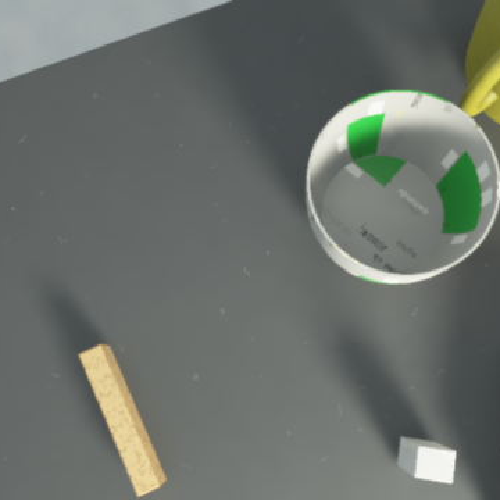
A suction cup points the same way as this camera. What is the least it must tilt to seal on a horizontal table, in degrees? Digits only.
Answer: 10
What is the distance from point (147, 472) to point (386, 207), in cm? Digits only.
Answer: 20.5
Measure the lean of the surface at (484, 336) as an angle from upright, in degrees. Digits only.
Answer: 90
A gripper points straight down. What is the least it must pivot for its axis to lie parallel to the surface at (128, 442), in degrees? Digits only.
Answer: 90
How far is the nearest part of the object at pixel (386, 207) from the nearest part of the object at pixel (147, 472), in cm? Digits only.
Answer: 13.5
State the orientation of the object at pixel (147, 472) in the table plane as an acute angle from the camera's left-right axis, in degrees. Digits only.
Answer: 65
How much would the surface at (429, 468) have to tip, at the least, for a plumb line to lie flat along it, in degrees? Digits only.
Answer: 90
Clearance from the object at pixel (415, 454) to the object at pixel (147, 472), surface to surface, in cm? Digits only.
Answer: 13.4
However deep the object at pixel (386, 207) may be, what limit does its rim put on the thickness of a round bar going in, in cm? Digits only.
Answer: 9.5
